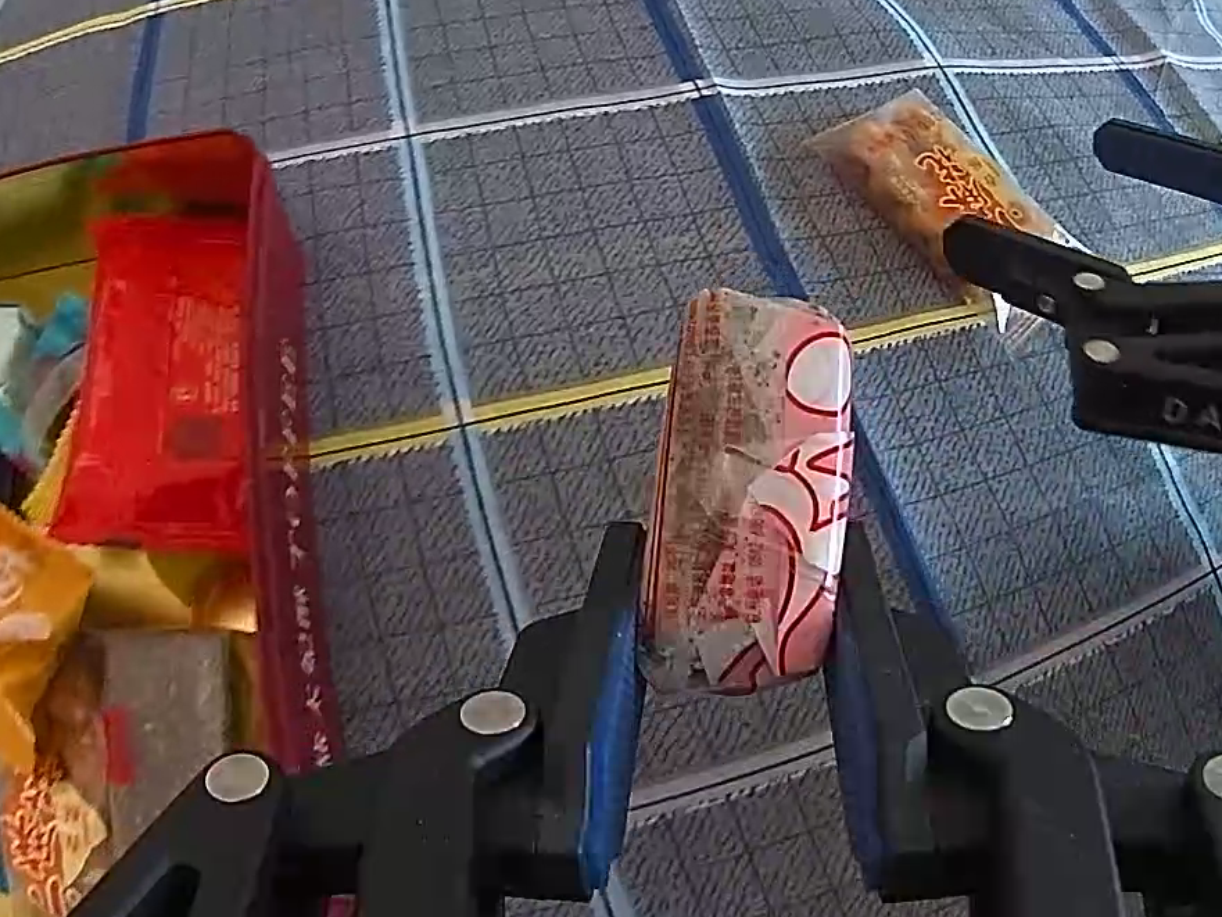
[request] How much does the pink-and-white snack pack near (755,443) measure along its longest side? Roughly is fine. Use a full sentence.
[reply] The actual length of the pink-and-white snack pack near (755,443) is close to 0.05 m.
[request] Of the pink-and-white snack pack near (755,443) and the red packet near (161,437), which has the smaller depth? Use a full sentence.
[reply] Comparing the pink-and-white snack pack near (755,443) with the red packet near (161,437), the nearer to the camera is the pink-and-white snack pack.
[request] Is the pink-and-white snack pack near (755,443)'s width bigger than 0.052 m?
[reply] no
